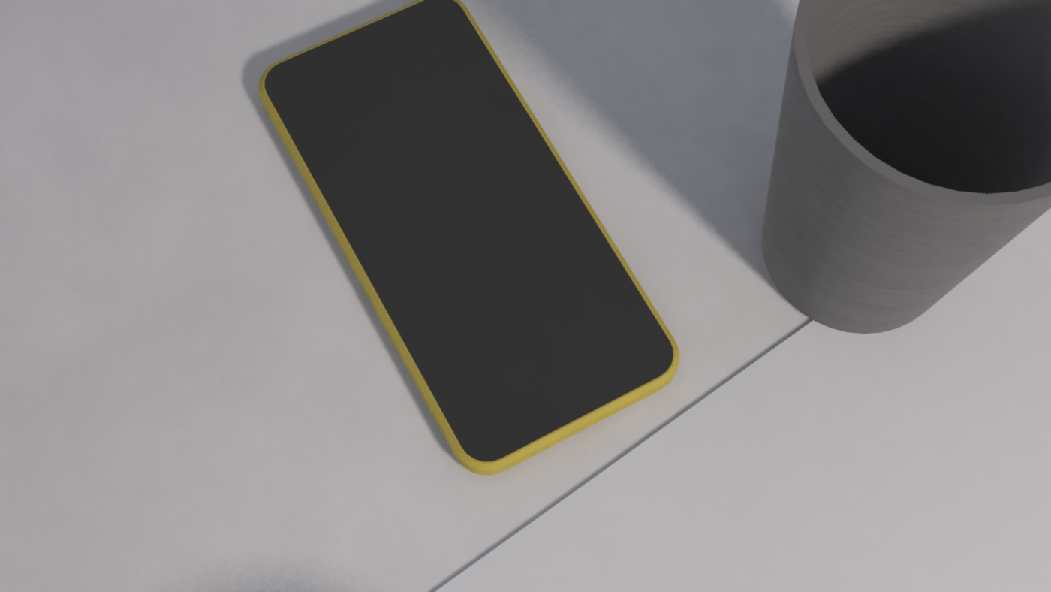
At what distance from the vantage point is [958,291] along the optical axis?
442mm

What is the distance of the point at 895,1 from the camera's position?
387 millimetres

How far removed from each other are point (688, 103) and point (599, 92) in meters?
0.029

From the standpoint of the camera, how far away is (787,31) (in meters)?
0.478

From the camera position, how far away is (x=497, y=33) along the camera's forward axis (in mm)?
474

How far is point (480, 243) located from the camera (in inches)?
17.13

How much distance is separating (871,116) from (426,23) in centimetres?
14.2

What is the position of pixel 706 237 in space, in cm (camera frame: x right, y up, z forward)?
(5.6, 1.8, 44.8)

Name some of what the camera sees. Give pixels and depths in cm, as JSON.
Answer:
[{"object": "phone", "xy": [468, 234], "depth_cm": 43.6}]

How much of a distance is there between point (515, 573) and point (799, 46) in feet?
0.532

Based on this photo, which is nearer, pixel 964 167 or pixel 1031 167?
pixel 1031 167

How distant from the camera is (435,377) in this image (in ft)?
1.371

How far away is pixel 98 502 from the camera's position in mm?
408

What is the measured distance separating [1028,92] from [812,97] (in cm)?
8.4

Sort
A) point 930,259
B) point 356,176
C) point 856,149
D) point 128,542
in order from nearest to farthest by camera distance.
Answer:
point 856,149 < point 930,259 < point 128,542 < point 356,176

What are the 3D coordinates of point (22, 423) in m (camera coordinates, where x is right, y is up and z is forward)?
(-0.144, -0.036, 0.417)

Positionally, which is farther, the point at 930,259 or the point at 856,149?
the point at 930,259

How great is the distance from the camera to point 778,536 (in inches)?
16.14
